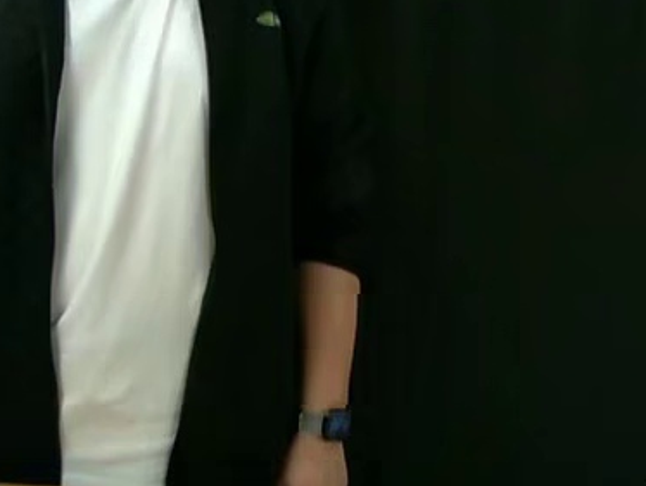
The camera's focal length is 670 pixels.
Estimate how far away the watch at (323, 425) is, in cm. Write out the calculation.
Real size ≈ 5.6 cm
Opposite edges: (299, 425), (349, 425)
Size in the image = 349 - 299 = 50 px
Distance from the camera = focal length · real size / size in the image = 670 · 5.6 / 50 = 75.0 cm
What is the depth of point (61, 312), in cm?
67.5
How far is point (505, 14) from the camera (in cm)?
83.2
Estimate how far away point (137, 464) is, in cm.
71.3
